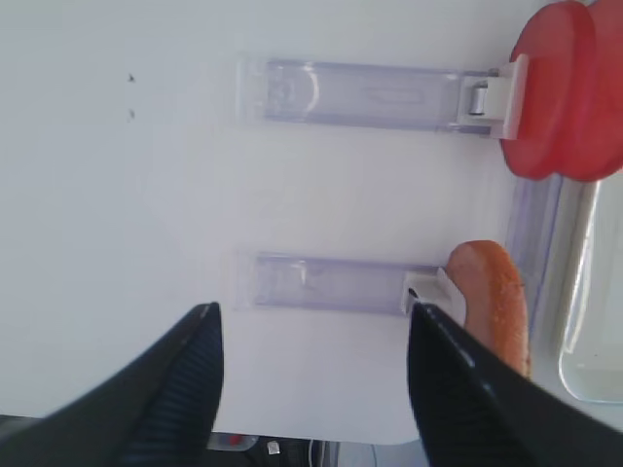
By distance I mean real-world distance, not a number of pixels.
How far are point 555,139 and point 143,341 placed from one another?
26.3cm

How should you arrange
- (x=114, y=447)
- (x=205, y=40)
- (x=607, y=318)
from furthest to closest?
(x=607, y=318)
(x=205, y=40)
(x=114, y=447)

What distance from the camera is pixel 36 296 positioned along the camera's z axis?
0.303 meters

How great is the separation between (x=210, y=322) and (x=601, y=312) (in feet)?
0.921

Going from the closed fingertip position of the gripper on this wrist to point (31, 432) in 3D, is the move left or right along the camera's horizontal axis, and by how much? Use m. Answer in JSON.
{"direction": "left", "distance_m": 0.040}

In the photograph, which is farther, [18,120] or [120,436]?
[18,120]

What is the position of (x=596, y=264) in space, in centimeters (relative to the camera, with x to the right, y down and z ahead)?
(17.2, 3.2, 29.1)

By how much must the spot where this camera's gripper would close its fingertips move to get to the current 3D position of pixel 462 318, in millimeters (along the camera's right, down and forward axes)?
(73, 25, 115)

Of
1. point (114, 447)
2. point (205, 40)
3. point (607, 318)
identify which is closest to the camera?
point (114, 447)

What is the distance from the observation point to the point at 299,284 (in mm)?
298

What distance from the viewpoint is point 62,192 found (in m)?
0.289

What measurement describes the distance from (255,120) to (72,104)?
0.347ft

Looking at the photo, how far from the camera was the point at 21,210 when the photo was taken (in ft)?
0.957

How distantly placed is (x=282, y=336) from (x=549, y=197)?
0.600 feet

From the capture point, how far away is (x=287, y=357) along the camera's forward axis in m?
0.309

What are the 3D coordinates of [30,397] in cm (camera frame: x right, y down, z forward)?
(-18.7, 12.3, 31.9)

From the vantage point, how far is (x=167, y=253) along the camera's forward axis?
296 millimetres

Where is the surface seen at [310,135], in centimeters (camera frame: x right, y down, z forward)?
(-0.2, -4.5, 27.9)

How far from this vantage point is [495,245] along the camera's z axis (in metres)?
0.234

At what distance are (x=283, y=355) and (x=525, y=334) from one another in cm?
15.8

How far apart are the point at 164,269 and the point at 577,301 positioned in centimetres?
25.7

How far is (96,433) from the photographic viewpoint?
65 millimetres

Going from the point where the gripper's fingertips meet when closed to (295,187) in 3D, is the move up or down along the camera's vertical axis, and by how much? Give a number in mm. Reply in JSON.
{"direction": "up", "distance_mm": 43}

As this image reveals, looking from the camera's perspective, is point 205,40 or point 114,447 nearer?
point 114,447

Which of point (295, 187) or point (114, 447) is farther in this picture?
point (295, 187)

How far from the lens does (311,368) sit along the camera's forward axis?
311mm

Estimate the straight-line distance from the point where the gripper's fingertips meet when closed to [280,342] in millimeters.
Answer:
196
